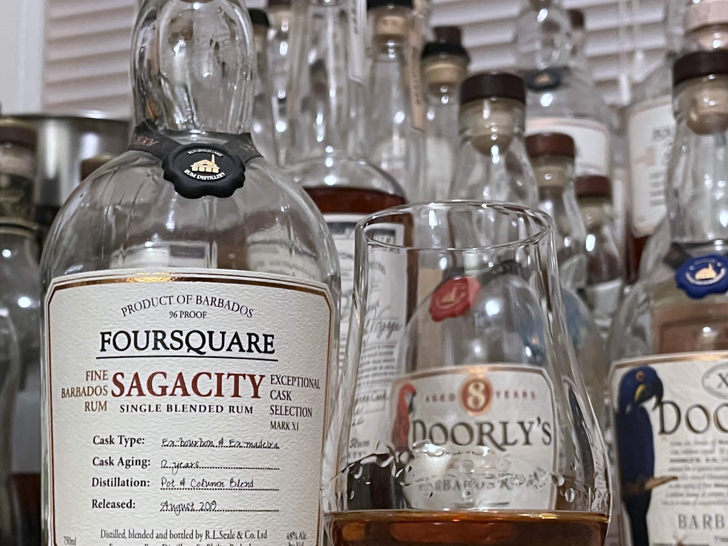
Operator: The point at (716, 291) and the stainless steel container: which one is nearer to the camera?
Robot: the point at (716, 291)
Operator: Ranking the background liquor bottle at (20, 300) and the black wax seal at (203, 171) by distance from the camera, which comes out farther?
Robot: the background liquor bottle
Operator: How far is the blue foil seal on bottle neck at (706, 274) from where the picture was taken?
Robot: ~0.675 metres
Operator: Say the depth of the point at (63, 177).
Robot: ~0.846 metres
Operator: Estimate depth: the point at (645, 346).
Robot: ~0.687 metres
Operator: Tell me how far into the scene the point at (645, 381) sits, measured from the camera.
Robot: ~0.673 metres
